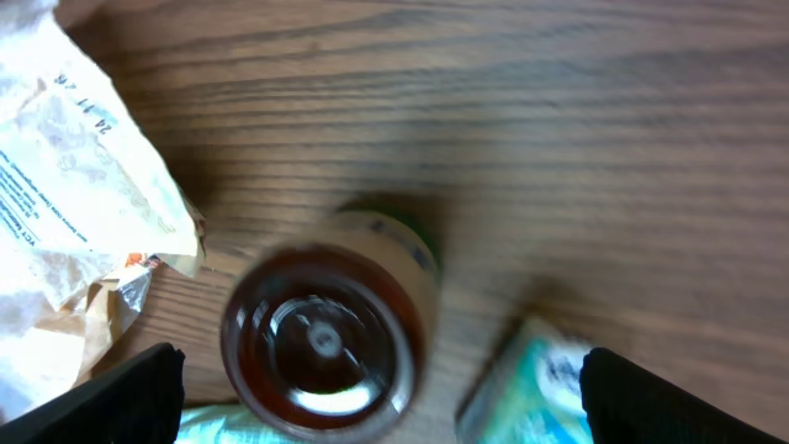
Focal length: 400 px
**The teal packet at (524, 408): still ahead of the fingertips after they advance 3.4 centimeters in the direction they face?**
Yes

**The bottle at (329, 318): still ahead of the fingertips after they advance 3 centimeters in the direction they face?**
No

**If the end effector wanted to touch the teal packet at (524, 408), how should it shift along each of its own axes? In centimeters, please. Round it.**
You'd move 6 centimeters right, 7 centimeters down and 5 centimeters forward.

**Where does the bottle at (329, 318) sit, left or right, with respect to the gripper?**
Left.

